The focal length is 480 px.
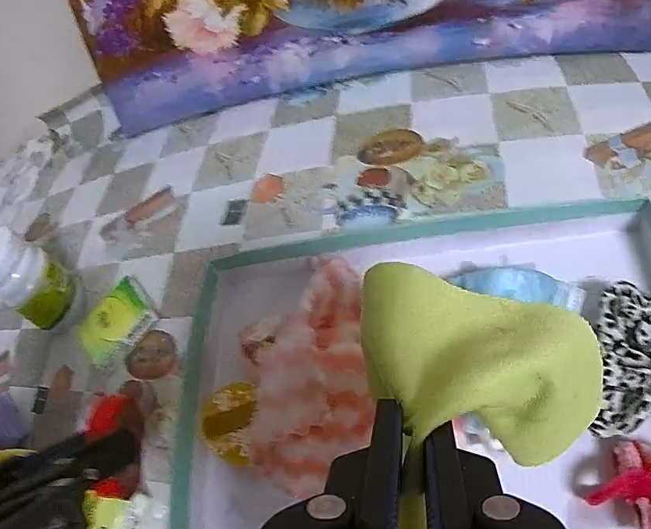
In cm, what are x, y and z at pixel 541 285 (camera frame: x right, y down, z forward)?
(11.7, 1.1, 24.2)

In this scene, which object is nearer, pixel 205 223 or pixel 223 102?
pixel 205 223

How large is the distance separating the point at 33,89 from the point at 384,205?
2.050 ft

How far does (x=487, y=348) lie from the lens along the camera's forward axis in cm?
12.2

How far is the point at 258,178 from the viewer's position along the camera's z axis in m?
0.403

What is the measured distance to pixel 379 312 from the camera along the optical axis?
0.455 ft

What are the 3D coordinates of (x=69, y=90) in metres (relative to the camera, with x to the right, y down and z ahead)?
(-0.394, -0.261, 0.618)

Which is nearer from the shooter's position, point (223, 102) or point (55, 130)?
point (223, 102)

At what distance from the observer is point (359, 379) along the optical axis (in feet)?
0.720

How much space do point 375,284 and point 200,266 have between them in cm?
25.6

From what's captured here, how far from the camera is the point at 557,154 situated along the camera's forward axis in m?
0.311

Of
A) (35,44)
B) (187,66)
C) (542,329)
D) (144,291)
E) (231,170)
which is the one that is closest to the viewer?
(542,329)

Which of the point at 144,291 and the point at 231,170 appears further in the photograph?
the point at 231,170

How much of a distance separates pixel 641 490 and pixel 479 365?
14.0 centimetres

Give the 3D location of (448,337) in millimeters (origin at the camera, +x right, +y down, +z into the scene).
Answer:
(34, 20, 129)

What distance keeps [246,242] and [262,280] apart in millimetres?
47

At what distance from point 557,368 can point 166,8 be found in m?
0.473

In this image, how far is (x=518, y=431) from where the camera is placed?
0.116m

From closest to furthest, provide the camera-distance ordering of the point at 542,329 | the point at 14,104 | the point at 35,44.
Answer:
the point at 542,329, the point at 35,44, the point at 14,104

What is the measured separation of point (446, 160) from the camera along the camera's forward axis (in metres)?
0.343

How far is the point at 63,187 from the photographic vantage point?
21.24 inches

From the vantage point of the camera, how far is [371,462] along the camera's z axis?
0.090 meters

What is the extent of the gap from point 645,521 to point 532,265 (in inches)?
6.50
